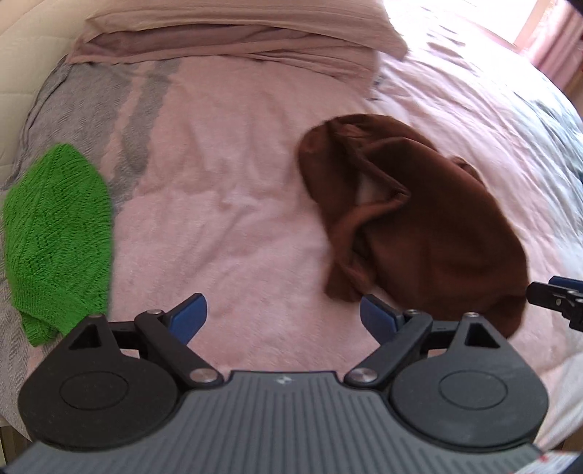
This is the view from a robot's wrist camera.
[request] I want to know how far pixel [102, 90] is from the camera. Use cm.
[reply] 41.5
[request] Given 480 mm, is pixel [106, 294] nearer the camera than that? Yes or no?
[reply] Yes
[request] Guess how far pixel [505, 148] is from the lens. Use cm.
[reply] 45.9
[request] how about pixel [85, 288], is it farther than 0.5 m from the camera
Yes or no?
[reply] No
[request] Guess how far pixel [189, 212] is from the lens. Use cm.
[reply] 35.2
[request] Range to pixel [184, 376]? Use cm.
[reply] 6.1
